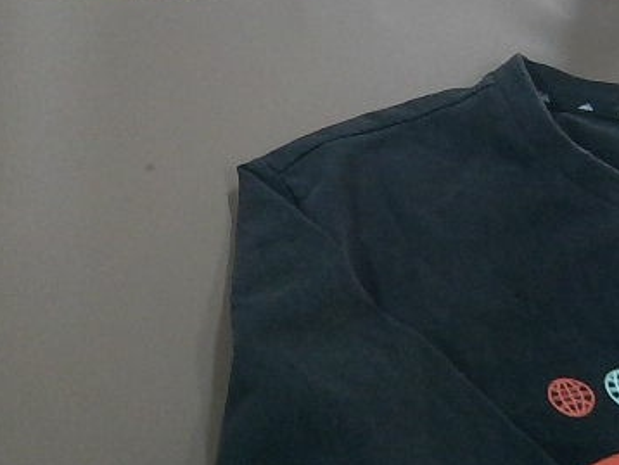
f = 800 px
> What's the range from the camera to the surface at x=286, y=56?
40.6 cm.
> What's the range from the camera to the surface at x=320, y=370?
30.1 cm.
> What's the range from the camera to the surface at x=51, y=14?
41.9 cm.
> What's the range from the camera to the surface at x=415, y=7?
42.7 cm.
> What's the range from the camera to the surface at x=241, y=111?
38.5 cm.
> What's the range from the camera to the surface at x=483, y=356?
30.6 cm.
